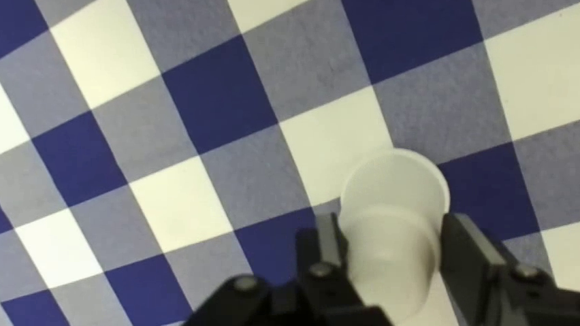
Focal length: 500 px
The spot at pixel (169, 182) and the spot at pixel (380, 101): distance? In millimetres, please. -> Approximately 111 millimetres
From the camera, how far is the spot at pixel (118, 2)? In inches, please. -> Approximately 8.9 inches
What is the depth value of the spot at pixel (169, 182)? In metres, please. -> Approximately 0.249 metres
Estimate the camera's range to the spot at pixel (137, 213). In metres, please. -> Approximately 0.261 metres
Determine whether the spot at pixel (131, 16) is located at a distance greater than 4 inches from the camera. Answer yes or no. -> Yes
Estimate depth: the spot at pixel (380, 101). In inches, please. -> Approximately 8.2 inches
